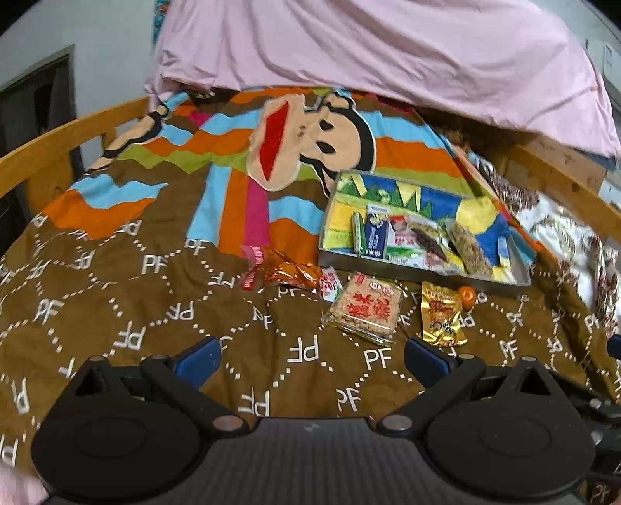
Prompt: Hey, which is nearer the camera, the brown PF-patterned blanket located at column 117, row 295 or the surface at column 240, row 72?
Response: It's the brown PF-patterned blanket located at column 117, row 295.

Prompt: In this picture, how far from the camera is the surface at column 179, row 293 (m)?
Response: I'd estimate 0.302 m.

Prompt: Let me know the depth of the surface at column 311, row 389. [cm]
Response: About 23.7 cm from the camera.

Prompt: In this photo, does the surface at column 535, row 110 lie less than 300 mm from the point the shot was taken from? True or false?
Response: False.

